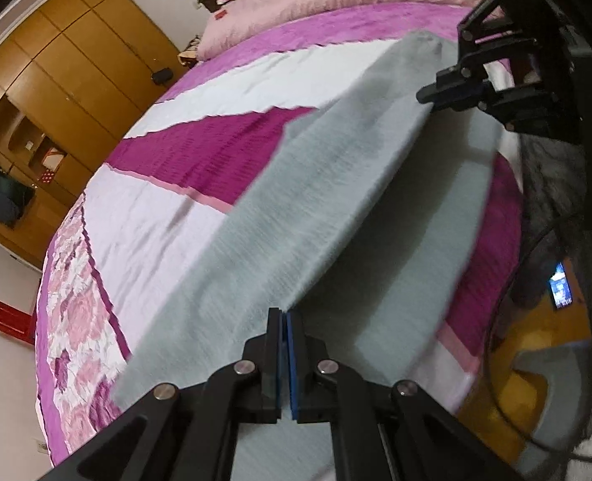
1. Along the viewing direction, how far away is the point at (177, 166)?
43.7 centimeters
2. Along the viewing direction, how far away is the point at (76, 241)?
58.9 centimeters
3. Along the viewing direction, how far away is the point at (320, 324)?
16.1 centimeters
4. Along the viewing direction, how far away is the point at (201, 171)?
37.3 centimeters
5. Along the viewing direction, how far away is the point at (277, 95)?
41.2 centimeters
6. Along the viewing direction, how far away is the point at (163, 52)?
211.6 centimeters
